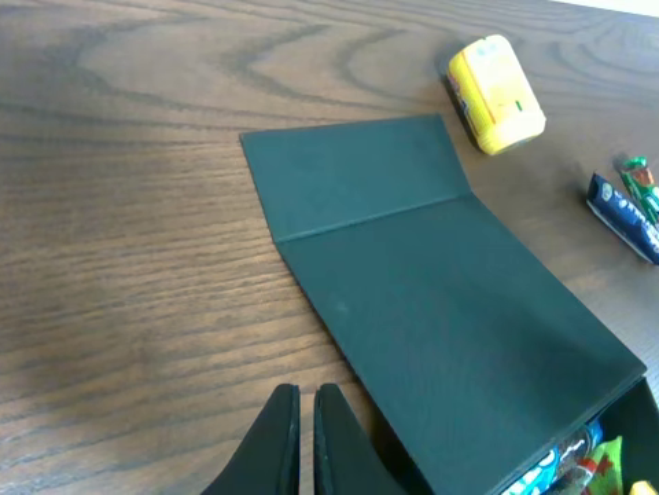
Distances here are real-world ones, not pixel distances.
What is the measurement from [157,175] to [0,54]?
0.105 meters

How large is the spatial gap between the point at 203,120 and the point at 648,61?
2.374 feet

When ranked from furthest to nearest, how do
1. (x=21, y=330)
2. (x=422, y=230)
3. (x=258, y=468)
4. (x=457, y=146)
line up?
(x=457, y=146) → (x=422, y=230) → (x=21, y=330) → (x=258, y=468)

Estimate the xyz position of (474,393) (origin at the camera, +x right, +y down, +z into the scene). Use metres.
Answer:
(0.081, 0.082, 0.254)

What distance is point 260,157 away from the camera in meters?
0.301

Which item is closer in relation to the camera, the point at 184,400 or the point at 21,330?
the point at 21,330

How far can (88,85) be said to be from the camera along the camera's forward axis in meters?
0.255

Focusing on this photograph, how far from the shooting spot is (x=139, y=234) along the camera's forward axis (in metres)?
0.247

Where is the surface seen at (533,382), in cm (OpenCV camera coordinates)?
(12.1, 8.0, 27.0)

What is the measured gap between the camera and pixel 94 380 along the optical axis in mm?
217

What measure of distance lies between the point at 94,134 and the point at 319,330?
0.180m

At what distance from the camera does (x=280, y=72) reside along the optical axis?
331 millimetres

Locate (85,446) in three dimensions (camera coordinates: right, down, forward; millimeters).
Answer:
(-118, 96, 208)

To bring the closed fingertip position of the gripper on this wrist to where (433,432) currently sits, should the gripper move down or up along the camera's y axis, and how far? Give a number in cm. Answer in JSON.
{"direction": "down", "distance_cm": 6.1}

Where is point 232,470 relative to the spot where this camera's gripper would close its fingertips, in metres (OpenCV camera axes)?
(-0.007, -0.004, -0.036)

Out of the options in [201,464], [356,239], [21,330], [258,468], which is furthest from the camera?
[356,239]

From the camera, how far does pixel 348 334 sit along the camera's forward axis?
10.19 inches

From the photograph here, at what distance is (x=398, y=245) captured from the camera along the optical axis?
32.4 cm

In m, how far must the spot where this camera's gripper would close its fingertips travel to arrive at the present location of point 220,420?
0.169

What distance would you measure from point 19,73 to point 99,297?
0.440 ft

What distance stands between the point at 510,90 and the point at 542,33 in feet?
0.778

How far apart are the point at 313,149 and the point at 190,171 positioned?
0.311ft

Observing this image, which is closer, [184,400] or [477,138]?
[184,400]

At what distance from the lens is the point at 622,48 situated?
0.659 metres

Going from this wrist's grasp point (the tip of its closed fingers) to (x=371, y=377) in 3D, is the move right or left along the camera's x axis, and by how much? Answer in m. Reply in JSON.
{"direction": "right", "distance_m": 0.029}

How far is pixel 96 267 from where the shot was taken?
23.1 cm

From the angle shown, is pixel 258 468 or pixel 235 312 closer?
pixel 258 468
